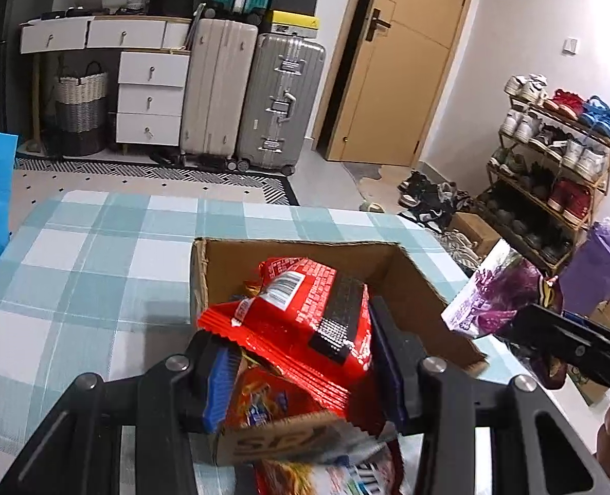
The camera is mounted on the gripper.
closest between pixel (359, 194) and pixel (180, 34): pixel (180, 34)
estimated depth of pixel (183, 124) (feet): 6.0
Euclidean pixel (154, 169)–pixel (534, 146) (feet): 7.9
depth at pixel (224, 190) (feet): 6.0
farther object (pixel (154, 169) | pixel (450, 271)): pixel (154, 169)
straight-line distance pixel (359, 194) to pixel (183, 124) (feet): 4.4
